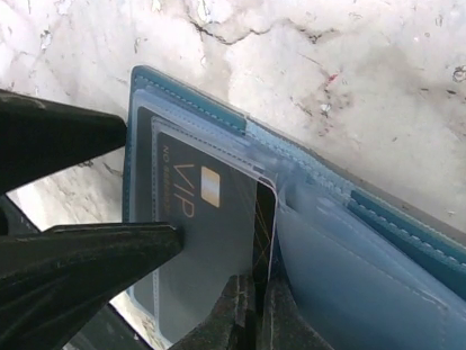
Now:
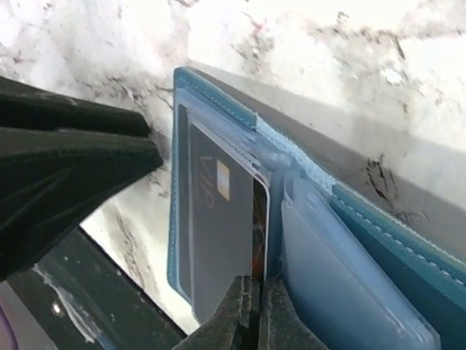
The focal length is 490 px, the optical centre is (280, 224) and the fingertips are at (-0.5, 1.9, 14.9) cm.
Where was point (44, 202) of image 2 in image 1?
[38, 314]
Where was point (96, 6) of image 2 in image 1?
[105, 37]
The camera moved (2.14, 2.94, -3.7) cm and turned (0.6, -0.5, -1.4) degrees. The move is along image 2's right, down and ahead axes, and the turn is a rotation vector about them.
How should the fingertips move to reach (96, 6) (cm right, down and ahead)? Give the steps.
Match in image 1: (105, 37)
Lens distortion: small
Corrected for the turn = (105, 37) rotated by (-0.6, 0.5, 1.4) degrees = (115, 39)
Shift in y = 39 - 6 = 33 px
Pixels from centre = 39 - 224 = -185 px
Depth = (focal length * move down - pixels from centre * move ahead) / shift = (490 * 2.94 - (-185) * (-3.7)) / 33 = (1440.6 - 684.5) / 33 = 756.1 / 33 = 22.9 cm
Right of the camera: about -8.7 cm
Down from the camera: about -10.3 cm
Offset = (right, down, depth) - fingertips = (-8.7, -10.3, 22.9) - (-0.5, 1.9, 14.9) = (-8.2, -12.2, 8.0) cm
Between the fingers? no
